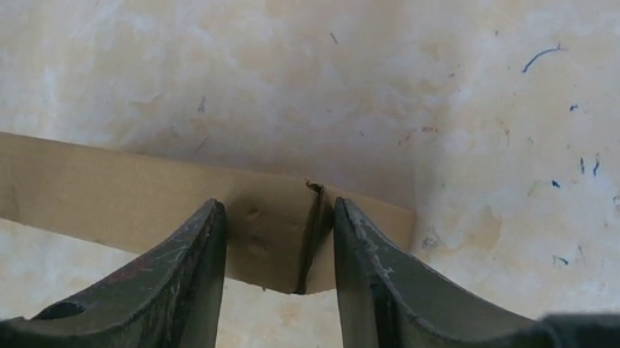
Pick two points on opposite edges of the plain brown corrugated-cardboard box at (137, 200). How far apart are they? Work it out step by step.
Real size ≈ 3.0 cm
Endpoints: (124, 249), (149, 156)
Size in the image = √((149 - 124)² + (249 - 156)²) = 96 px
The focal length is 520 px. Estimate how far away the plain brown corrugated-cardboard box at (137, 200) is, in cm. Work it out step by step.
Depth = focal length × real size / size in the image = 520 × 3.0 / 96 = 16.2 cm
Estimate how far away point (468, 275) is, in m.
0.246
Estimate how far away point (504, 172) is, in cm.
24.4
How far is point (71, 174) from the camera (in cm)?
17.4
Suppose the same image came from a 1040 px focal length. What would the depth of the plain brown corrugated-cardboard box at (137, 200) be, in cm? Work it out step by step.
Depth = focal length × real size / size in the image = 1040 × 3.0 / 96 = 32.5 cm
